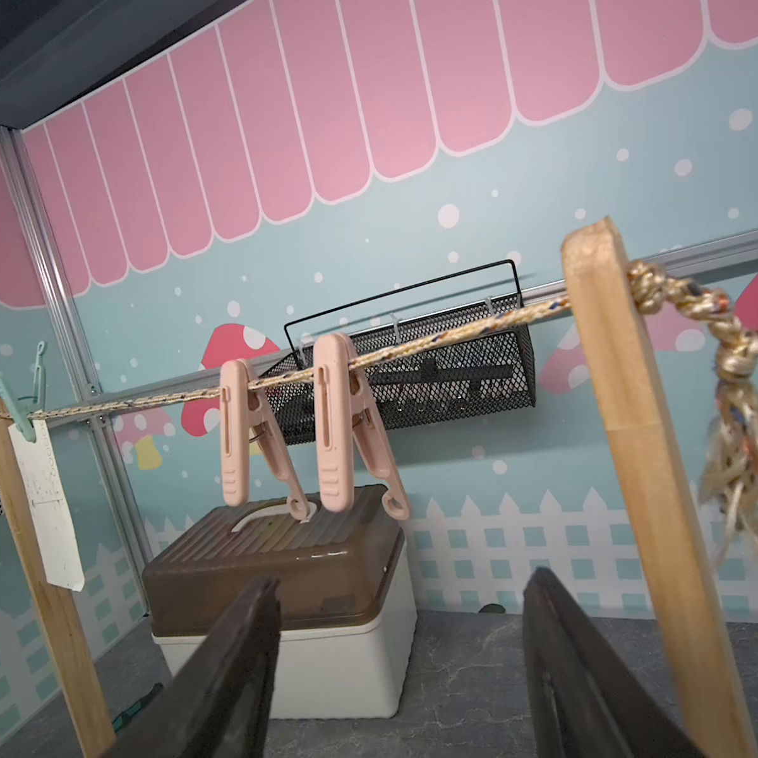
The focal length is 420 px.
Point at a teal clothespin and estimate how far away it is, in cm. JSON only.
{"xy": [16, 409], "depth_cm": 34.6}
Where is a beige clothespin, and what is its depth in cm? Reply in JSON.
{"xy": [344, 403], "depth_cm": 15.2}
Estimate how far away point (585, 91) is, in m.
0.519
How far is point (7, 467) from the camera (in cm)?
39.8
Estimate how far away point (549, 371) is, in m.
0.597
